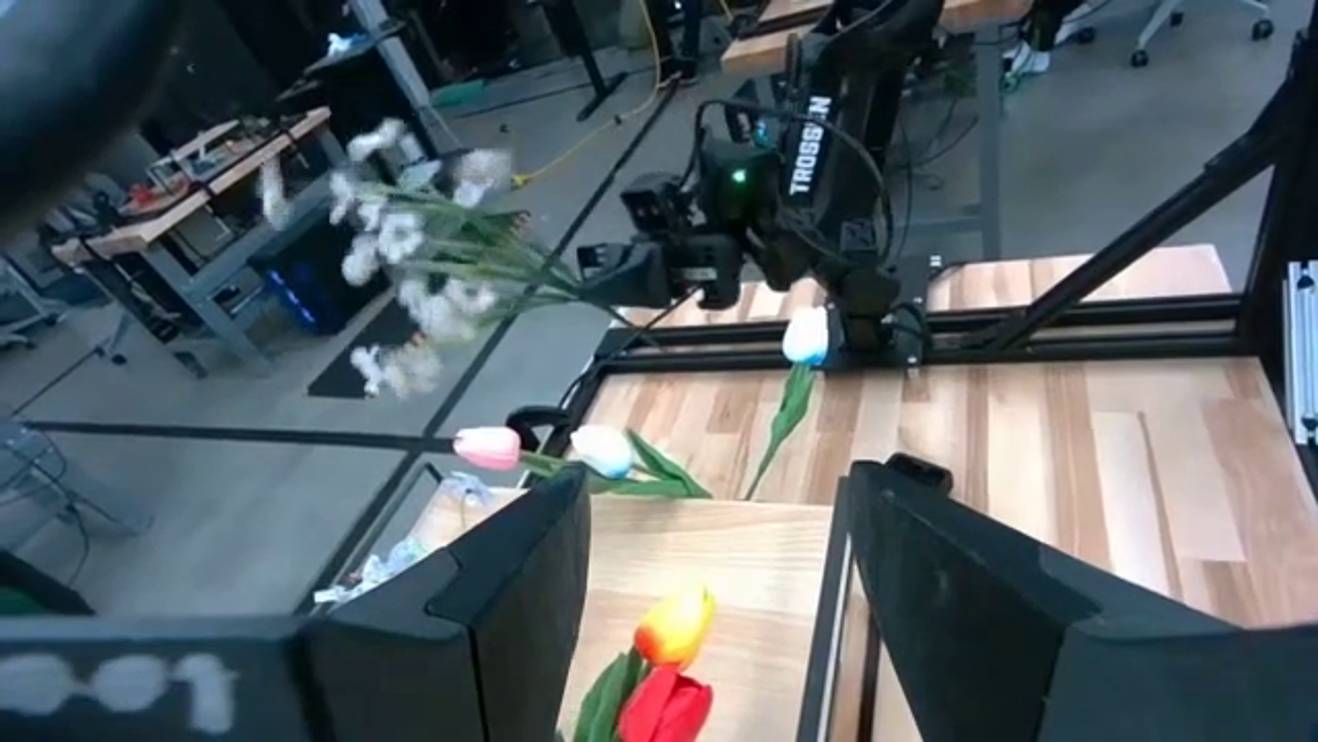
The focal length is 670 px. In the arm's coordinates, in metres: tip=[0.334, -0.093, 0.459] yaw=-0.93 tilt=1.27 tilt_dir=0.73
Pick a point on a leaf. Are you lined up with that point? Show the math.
Leaf: pixel (793, 402)
Going straight down, the gripper lands: below the image
Error right in the image ≈ 0.019 m
Error up in the image ≈ 0.345 m
Image right, in the arm's axes = (cos(yaw), sin(yaw)) = (cos(-0.93), sin(-0.93)) = (0.598, -0.802)
Image up, in the arm's axes = (-sin(yaw), cos(yaw)) = (0.802, 0.598)
Move = error right × image right + error up × image up = 0.019 × (0.598, -0.802) + 0.345 × (0.802, 0.598) = (0.288, 0.191) m
Goal = tip + move = (0.334, -0.093) + (0.288, 0.191) = (0.622, 0.098) m
Distance to move = √(0.288² + 0.191²) = 0.346 m
Lined up (within 0.02 m)? 0.346 ≥ 0.02, so no
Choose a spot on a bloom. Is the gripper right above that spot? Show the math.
Bloom: pixel (602, 444)
Going straight down, the gripper lands: below the image
Error right in the image ≈ -0.127 m
Error up in the image ≈ 0.290 m
Image right, in the arm's axes = (cos(yaw), sin(yaw)) = (cos(-0.93), sin(-0.93)) = (0.598, -0.802)
Image up, in the arm's axes = (-sin(yaw), cos(yaw)) = (0.802, 0.598)
Move = error right × image right + error up × image up = -0.127 × (0.598, -0.802) + 0.290 × (0.802, 0.598) = (0.157, 0.275) m
Goal = tip + move = (0.334, -0.093) + (0.157, 0.275) = (0.491, 0.182) m
Distance to move = √(0.157² + 0.275²) = 0.317 m
Lined up (within 0.02 m)? 0.317 ≥ 0.02, so no
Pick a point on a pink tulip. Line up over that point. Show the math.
Pink tulip: pixel (487, 446)
Going straight down, the gripper lands: below the image
Error right in the image ≈ -0.197 m
Error up in the image ≈ 0.268 m
Image right, in the arm's axes = (cos(yaw), sin(yaw)) = (cos(-0.93), sin(-0.93)) = (0.598, -0.802)
Image up, in the arm's axes = (-sin(yaw), cos(yaw)) = (0.802, 0.598)
Move = error right × image right + error up × image up = -0.197 × (0.598, -0.802) + 0.268 × (0.802, 0.598) = (0.097, 0.318) m
Goal = tip + move = (0.334, -0.093) + (0.097, 0.318) = (0.431, 0.225) m
Distance to move = √(0.097² + 0.318²) = 0.332 m
Lined up to begin with (within 0.02 m)? 0.332 ≥ 0.02, so no
